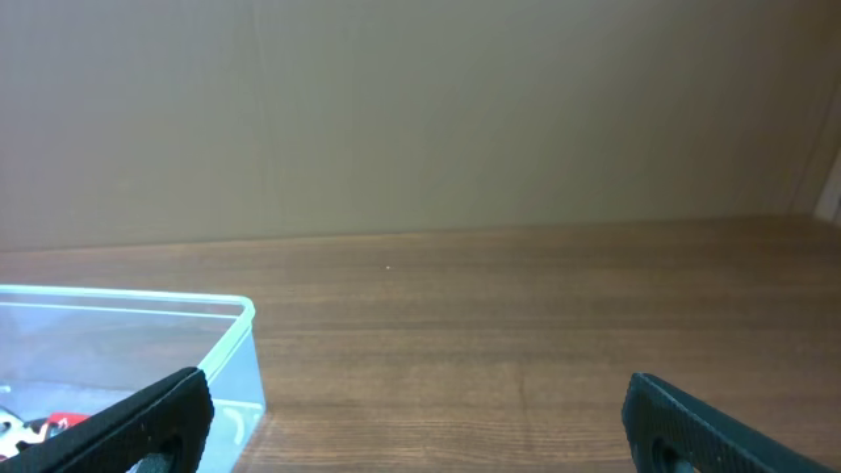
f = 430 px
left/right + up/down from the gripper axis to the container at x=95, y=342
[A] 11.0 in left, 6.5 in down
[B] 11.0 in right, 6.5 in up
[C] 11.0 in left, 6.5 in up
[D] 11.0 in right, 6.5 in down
A
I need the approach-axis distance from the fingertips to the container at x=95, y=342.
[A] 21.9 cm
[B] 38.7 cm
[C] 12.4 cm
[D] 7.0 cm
A
